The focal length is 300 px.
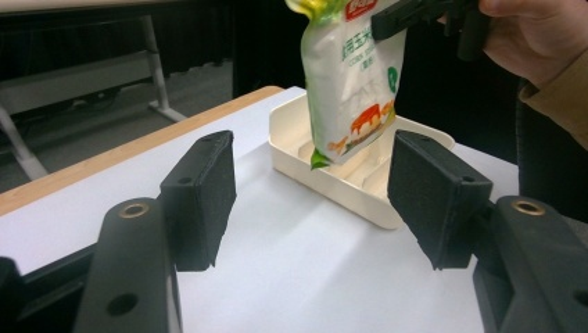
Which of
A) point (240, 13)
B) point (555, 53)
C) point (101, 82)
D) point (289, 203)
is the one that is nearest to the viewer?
point (555, 53)

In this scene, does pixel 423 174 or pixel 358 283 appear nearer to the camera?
pixel 423 174

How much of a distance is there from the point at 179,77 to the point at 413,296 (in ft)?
8.291

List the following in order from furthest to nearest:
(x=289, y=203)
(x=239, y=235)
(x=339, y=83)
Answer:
(x=289, y=203)
(x=239, y=235)
(x=339, y=83)

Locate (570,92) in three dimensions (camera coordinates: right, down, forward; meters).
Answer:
(0.260, -0.069, 0.278)

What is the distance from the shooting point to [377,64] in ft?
0.869

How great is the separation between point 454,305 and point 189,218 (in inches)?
12.91

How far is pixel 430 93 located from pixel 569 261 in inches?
33.51

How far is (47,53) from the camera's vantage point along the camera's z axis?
1624mm

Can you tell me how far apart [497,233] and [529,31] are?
0.279 m

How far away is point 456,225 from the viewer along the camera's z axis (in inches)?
3.04

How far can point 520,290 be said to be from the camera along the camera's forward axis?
55 mm

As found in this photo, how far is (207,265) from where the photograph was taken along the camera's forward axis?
3.22 inches

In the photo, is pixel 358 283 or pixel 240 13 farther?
pixel 240 13

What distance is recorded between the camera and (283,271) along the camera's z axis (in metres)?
0.326

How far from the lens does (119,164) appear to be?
45.7 centimetres

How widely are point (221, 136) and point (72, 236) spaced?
34.5 centimetres

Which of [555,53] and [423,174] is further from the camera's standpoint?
[555,53]

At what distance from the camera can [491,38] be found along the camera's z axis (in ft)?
0.974

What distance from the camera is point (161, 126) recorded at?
1787 millimetres

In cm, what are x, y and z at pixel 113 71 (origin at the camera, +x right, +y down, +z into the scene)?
(-96.7, -50.8, 160.4)

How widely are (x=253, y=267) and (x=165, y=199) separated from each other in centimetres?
27.4

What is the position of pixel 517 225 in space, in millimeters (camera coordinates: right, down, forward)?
(48, 13, 64)
